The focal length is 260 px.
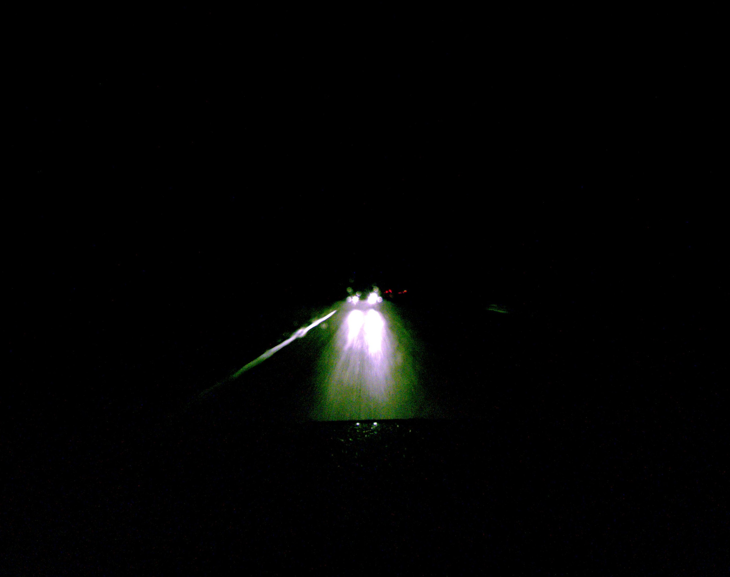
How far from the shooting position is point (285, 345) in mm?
7650

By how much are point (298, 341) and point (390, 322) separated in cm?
533

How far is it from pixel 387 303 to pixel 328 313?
12128 mm

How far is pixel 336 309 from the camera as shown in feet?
66.5

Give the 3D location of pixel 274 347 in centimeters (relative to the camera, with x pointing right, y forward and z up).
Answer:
(-254, 707, -155)

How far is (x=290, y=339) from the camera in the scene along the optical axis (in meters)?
8.51

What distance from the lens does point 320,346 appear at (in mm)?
7850

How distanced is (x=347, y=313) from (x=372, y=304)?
242 inches

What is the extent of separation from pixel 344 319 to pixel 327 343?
20.9 feet

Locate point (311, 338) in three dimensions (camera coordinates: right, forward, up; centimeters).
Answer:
(-196, 917, -168)

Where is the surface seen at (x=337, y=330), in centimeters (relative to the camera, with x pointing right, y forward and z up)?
(-118, 1061, -164)

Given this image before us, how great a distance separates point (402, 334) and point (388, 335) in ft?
1.59

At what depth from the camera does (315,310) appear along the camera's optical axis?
59.9 feet

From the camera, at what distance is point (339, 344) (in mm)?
7947

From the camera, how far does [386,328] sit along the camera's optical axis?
10.8 m

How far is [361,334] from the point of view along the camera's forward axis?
9.53m

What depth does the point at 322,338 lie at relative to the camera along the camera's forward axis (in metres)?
9.07
